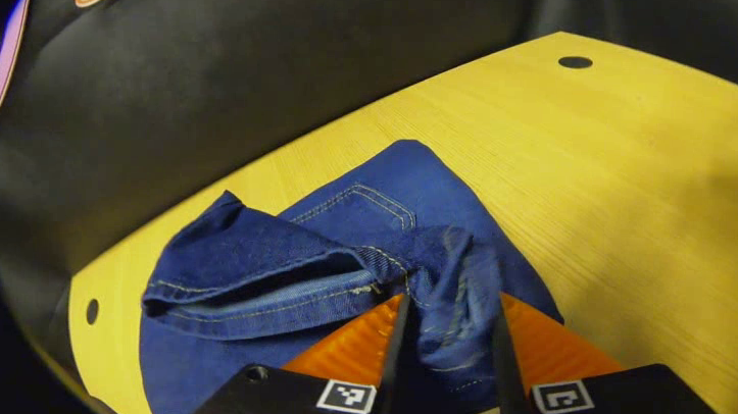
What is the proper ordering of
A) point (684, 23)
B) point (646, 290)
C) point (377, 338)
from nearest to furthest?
point (377, 338) < point (646, 290) < point (684, 23)

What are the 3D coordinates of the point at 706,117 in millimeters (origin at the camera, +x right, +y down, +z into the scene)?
(385, -109, 211)

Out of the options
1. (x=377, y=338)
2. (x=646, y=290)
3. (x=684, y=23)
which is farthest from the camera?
(x=684, y=23)

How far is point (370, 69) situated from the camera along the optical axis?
1.324ft

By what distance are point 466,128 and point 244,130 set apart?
27.9 centimetres

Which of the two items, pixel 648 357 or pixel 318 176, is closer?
pixel 648 357

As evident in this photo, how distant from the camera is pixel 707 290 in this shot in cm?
12.5

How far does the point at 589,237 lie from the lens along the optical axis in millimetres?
197

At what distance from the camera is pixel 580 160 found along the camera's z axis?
0.811 ft

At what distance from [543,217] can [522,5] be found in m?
0.36

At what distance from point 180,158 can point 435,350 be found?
400mm

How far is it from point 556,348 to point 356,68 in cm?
41.1

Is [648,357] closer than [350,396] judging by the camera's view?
No

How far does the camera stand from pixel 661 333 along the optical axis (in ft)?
0.42

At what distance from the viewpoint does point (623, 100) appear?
280 millimetres

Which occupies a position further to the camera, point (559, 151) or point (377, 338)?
point (559, 151)

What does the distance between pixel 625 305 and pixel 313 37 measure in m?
0.43

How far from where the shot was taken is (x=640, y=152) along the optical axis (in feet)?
0.74

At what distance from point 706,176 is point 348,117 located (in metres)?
0.44

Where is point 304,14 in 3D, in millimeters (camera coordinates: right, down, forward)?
(-92, -245, 316)

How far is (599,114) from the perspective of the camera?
279 mm

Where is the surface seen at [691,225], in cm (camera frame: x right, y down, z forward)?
(24.1, 2.7, 15.9)

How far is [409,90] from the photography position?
43.4 cm
